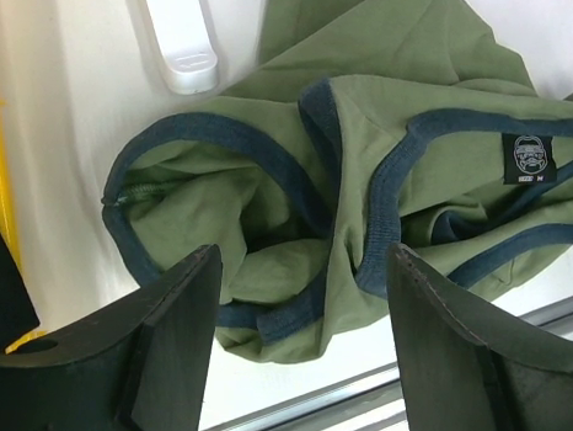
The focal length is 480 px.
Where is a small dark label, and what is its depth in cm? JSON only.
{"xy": [529, 163], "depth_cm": 30.6}
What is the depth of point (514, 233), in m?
0.308
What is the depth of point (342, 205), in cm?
20.5
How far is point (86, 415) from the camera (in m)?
0.061
